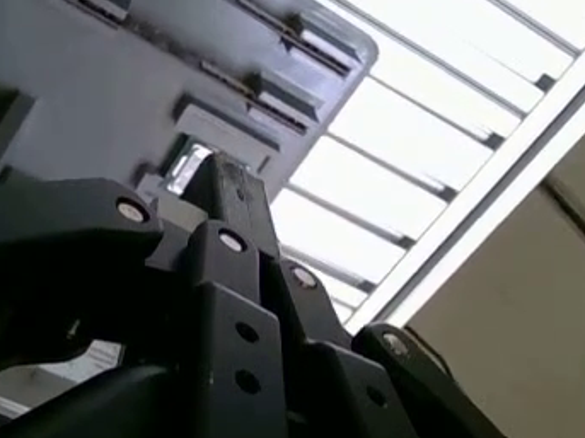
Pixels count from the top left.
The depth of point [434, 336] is 154.1 cm.
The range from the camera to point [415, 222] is 42.0 cm.
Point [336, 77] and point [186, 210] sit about 23.8 cm from each other.
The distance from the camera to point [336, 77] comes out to 35.6 cm.
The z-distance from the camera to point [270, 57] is 34.6 cm.
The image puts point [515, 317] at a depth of 154.1 cm.
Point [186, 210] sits 13.3 cm from the camera.
